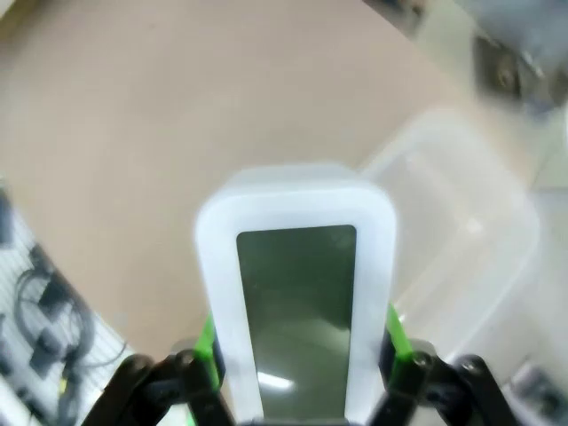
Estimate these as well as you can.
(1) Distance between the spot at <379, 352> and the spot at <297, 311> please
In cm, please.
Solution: about 3.9 centimetres
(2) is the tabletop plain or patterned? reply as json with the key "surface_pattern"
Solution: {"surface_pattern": "plain"}
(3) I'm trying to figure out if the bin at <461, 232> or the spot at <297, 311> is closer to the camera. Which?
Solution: the spot at <297, 311>
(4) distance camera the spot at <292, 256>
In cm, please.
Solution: about 10.0 centimetres
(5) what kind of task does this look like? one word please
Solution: manipulation
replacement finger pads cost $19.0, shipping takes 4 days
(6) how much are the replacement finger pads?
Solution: the replacement finger pads cost $19.0.
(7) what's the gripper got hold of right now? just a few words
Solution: a white device with a dark screen
